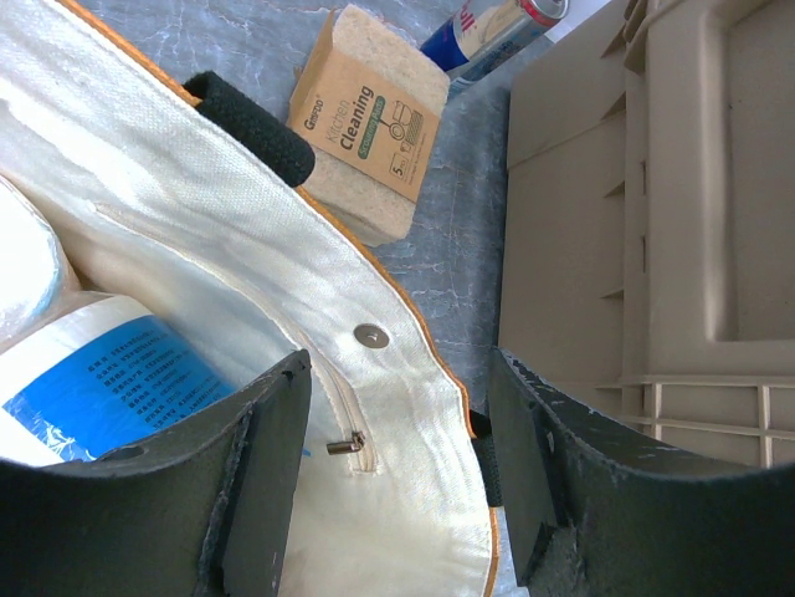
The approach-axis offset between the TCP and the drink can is 30 cm.
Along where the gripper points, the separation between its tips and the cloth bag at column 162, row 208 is 3 cm.
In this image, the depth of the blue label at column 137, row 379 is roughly 18 cm.
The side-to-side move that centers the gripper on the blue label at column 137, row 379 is 10 cm left.
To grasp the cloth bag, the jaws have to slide left.
